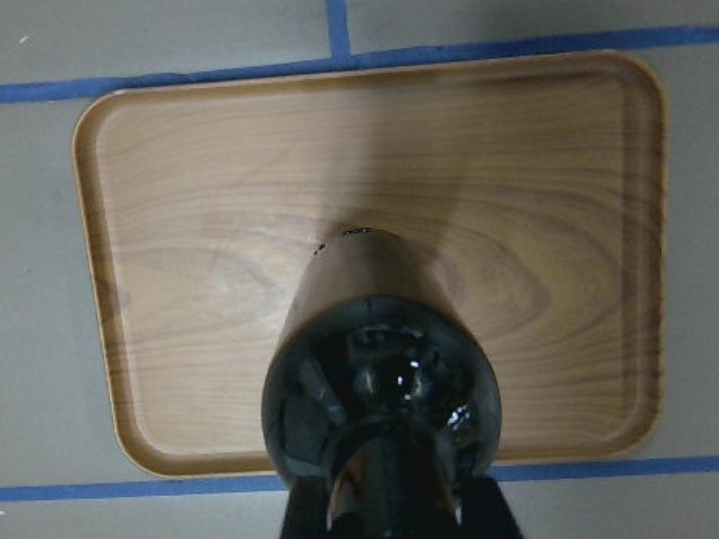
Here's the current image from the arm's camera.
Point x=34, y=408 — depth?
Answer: ~42.2 centimeters
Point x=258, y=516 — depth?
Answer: ~43.6 centimeters
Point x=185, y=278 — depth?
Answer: ~40.0 centimeters
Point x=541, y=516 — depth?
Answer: ~43.2 centimeters
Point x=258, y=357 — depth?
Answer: ~41.1 centimeters
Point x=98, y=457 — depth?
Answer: ~42.9 centimeters
